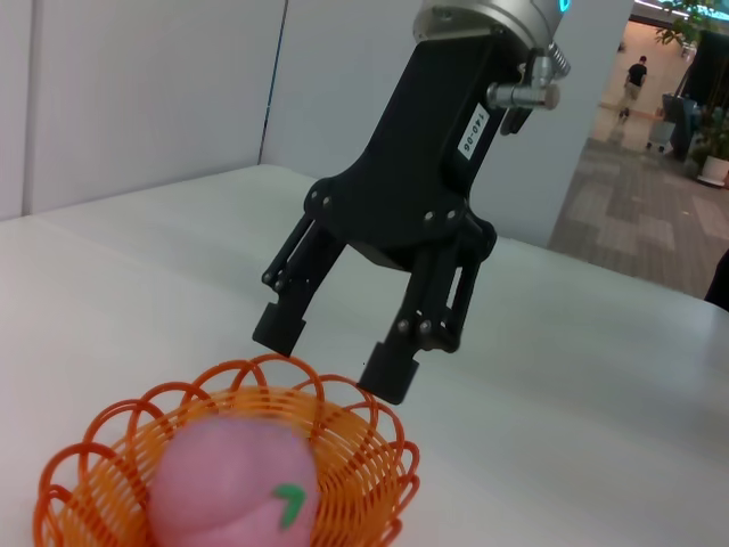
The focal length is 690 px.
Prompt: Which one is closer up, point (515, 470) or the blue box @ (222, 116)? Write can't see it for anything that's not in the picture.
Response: can't see it

